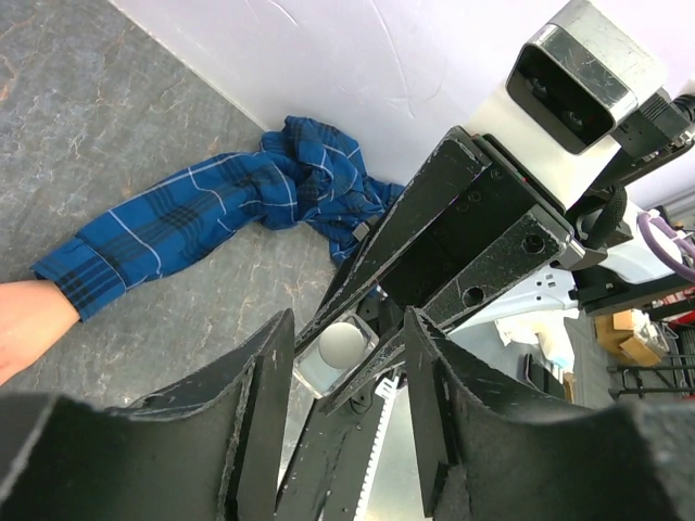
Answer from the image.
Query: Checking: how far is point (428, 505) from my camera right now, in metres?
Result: approximately 0.102 m
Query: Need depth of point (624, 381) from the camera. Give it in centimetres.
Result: approximately 289.5 cm
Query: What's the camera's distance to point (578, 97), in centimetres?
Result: approximately 14.1 cm
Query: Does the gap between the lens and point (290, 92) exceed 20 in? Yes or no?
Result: yes
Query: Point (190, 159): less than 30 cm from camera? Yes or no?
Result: no
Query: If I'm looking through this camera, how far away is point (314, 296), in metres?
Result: approximately 0.682 m
